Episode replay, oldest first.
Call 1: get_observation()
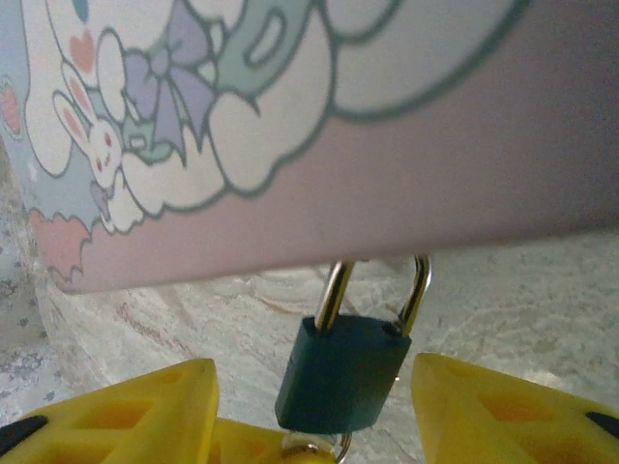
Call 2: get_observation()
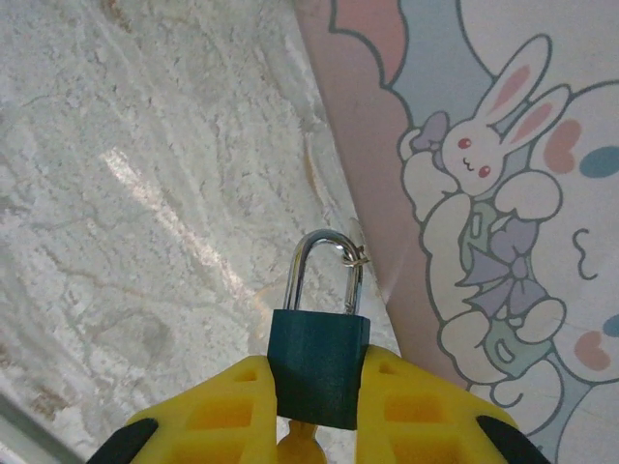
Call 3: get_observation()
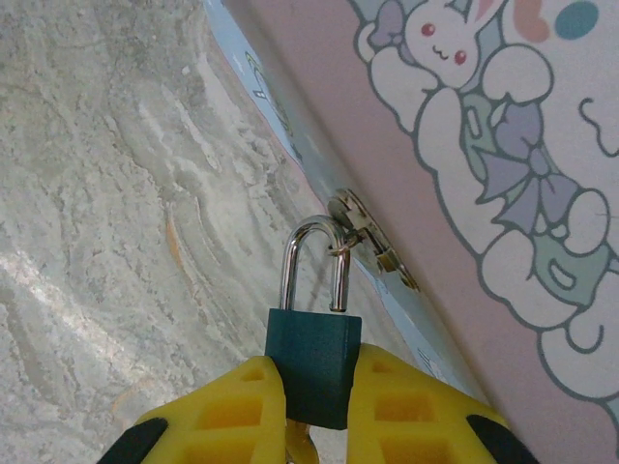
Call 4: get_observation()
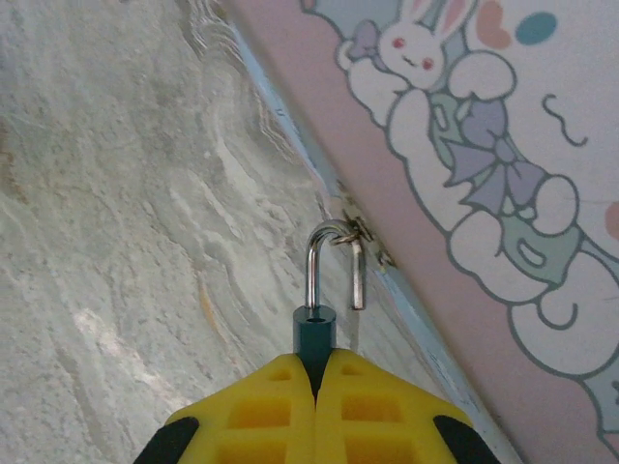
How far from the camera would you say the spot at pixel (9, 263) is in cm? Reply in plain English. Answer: 14.4 cm.
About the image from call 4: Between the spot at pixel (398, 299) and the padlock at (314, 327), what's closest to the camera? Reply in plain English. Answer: The padlock at (314, 327), it seems.
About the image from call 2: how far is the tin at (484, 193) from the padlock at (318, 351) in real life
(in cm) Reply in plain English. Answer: Looks like 9.7 cm.
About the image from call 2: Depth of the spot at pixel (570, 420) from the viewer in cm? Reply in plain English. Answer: Around 17.0 cm.
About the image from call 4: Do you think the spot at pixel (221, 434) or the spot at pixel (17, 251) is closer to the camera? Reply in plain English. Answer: The spot at pixel (221, 434) is closer to the camera.
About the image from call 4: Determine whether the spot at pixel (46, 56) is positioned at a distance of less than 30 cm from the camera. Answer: Yes.
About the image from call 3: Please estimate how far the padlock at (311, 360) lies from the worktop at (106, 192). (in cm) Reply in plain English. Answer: 8.9 cm
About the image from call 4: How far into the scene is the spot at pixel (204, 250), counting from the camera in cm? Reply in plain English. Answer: It's about 14.3 cm away.
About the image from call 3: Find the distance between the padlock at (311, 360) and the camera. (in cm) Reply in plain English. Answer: That's 8.6 cm.
